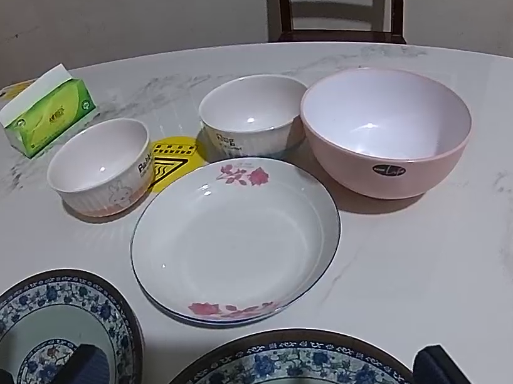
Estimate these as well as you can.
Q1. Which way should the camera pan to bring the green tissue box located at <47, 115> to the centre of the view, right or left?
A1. left

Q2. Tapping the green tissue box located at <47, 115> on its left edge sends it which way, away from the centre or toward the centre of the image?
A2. toward the centre

